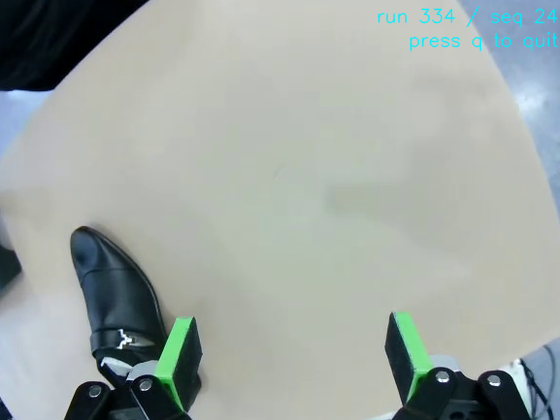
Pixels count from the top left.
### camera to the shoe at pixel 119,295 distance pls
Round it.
39 cm

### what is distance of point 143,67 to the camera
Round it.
39 cm

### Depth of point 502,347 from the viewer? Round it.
33 cm

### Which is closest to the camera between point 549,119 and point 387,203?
Point 387,203

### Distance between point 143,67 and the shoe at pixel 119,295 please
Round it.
28 cm

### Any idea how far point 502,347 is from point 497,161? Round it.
21 cm

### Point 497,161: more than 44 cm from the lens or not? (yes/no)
No

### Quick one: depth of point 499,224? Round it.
32 cm

